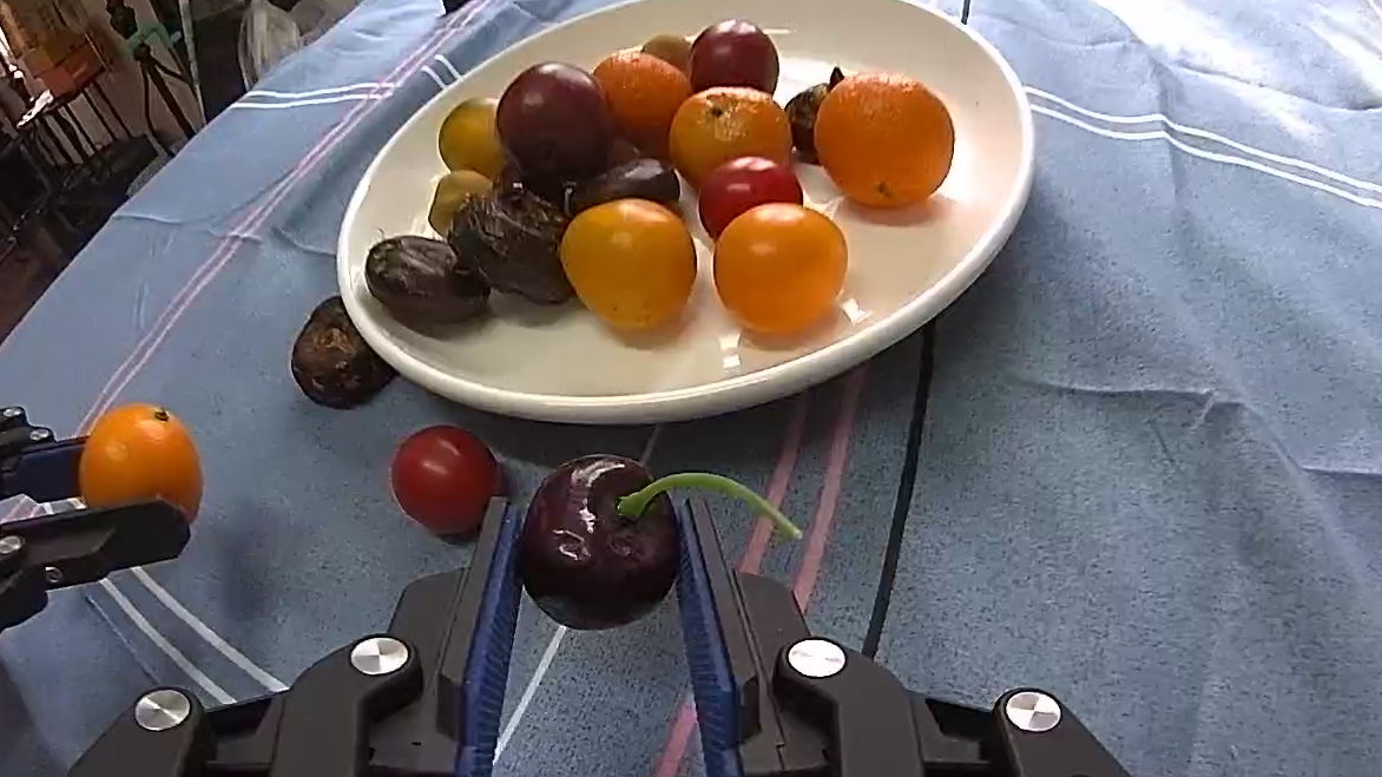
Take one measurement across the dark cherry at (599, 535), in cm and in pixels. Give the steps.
Actual span ≈ 3.0 cm
Edges: (599, 454), (599, 629)
Span in pixels = 629 − 454 = 175 px
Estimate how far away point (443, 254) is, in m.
0.239
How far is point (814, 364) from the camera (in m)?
0.160
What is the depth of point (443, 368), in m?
0.207
